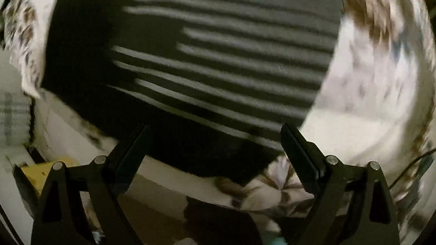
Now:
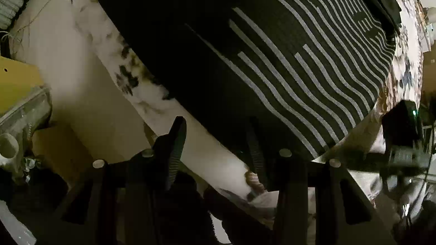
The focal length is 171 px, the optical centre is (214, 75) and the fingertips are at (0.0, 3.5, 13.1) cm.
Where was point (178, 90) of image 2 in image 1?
[119, 133]
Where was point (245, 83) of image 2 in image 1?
[150, 104]
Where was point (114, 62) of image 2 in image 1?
[83, 133]
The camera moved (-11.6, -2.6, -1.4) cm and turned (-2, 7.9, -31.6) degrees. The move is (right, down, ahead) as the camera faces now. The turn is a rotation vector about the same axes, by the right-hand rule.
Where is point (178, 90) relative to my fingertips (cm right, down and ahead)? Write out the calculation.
Same point in image 1: (119, 133)
Lens distortion: too large to triangulate
Depth: about 16.7 cm
Right of the camera = (x - centre x) * depth / focal length = (178 - 214) * 16.7 / 171 = -3.5 cm
Down from the camera = (y - centre y) * depth / focal length = (90 - 75) * 16.7 / 171 = 1.5 cm
From the fingertips = (right, down, depth) - fingertips = (-3.5, 1.5, 16.7) - (0.0, 3.5, 13.1) = (-3.5, -2.0, 3.6) cm
Between the fingers? no
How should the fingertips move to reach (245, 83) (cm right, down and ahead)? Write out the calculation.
Same point in image 1: (150, 104)
Lens distortion: small
Corrected for the turn = (150, 104) rotated by (2, -7.9, 31.6) degrees = (118, 53)
Parallax in x = 118 - 245 = -127 px
Pixels from centre = 118 - 214 = -96 px
Depth = (focal length * move right - pixels from centre * move ahead) / parallax = (171 * (-11.6) - (-96) * (-1.4)) / (-127) = (-1983.6 - 134.4) / (-127) = -2118 / (-127) = 16.7 cm
Right of the camera = (x - centre x) * depth / focal length = (245 - 214) * 16.7 / 171 = 3.0 cm
Down from the camera = (y - centre y) * depth / focal length = (83 - 75) * 16.7 / 171 = 0.8 cm
From the fingertips = (right, down, depth) - fingertips = (3.0, 0.8, 16.7) - (0.0, 3.5, 13.1) = (3.0, -2.7, 3.6) cm
Between the fingers? no
